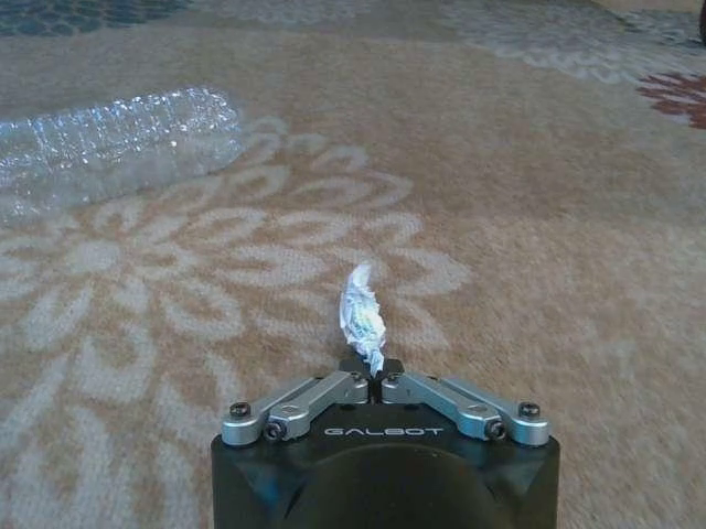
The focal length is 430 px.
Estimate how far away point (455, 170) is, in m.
0.36
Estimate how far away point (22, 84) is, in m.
0.43
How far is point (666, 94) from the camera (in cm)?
52.3
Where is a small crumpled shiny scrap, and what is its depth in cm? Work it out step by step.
Pixel: (361, 314)
Endpoints: (340, 326), (380, 316)
Size in pixels = √((380 − 340)² + (326 − 316)²) = 41 px
True size ≈ 2.1 cm
Distance = focal length × true size / size in pixels = 430 × 2.1 / 41 = 22.0 cm
